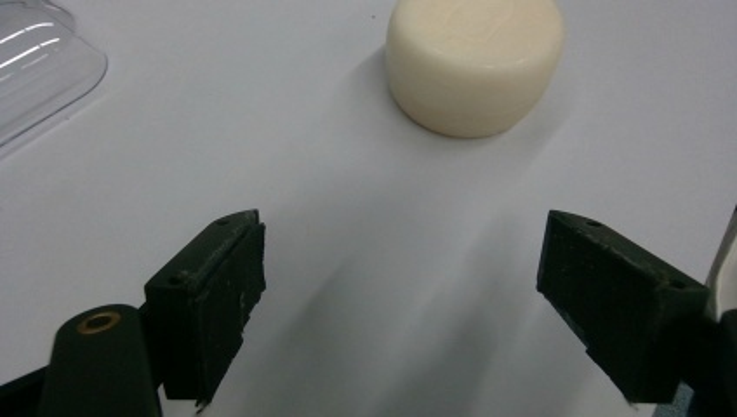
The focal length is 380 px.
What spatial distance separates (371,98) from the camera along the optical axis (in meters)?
0.172

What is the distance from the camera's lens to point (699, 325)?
0.207 feet

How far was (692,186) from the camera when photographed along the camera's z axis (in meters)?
0.147

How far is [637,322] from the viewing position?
68mm

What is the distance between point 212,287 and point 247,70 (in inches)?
5.60

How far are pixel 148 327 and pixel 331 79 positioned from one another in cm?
14.1

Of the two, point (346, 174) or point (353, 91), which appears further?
point (353, 91)

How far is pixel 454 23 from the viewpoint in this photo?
0.134 meters

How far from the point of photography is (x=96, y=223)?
0.144 m

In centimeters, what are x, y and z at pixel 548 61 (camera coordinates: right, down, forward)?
(6.2, -5.1, 12.9)

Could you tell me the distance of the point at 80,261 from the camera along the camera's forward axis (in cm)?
13.7

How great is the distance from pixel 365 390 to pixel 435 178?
0.082m

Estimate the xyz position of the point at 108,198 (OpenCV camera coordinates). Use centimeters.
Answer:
(-10.3, -0.4, 14.9)

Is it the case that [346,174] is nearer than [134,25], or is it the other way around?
[346,174]

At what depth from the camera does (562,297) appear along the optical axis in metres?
0.087

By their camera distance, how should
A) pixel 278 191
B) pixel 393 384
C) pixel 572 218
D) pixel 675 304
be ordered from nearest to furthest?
pixel 675 304
pixel 572 218
pixel 393 384
pixel 278 191

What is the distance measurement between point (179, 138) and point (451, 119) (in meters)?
0.114
